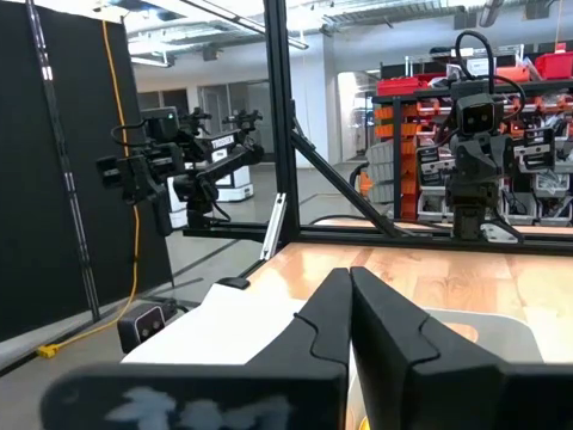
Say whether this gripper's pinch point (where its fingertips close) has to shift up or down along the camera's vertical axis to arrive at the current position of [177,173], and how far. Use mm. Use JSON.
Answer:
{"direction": "up", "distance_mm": 101}

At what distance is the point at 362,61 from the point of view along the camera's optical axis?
14.926ft

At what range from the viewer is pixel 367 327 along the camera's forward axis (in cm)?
7.9

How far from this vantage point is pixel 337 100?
4.772 meters

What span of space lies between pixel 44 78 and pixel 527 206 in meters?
2.522

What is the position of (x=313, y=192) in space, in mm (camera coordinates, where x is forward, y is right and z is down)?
(3842, 278, -221)

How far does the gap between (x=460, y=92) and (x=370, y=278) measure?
0.594 metres

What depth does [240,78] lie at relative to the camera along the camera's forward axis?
4693 millimetres

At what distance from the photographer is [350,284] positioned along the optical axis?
8.9cm

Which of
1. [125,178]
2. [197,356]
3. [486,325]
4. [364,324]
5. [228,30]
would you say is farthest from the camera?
[228,30]

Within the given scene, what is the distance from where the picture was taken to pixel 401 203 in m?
2.283

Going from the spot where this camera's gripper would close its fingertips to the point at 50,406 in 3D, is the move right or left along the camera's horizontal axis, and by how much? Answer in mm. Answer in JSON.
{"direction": "left", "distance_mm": 39}

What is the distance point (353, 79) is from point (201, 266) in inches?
123.98

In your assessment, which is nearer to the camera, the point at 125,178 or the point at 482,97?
the point at 482,97

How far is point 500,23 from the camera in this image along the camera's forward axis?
366.2 cm

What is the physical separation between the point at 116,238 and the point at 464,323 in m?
2.182

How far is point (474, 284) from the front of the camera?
548 millimetres

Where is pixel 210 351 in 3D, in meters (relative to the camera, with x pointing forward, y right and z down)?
(0.417, -0.081, 0.147)

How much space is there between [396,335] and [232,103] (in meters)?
4.952

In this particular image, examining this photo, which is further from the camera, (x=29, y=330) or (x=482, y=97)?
(x=29, y=330)

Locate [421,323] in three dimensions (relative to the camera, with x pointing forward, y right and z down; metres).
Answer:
(0.068, 0.025, 0.020)

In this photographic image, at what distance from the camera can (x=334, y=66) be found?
468.5cm

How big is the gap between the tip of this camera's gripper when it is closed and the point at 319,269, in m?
0.559

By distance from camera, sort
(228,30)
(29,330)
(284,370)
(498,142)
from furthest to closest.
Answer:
(228,30), (29,330), (498,142), (284,370)

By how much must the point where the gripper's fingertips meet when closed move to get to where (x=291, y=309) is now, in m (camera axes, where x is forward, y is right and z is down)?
(0.396, -0.009, 0.106)

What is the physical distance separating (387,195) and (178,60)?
3.618 meters
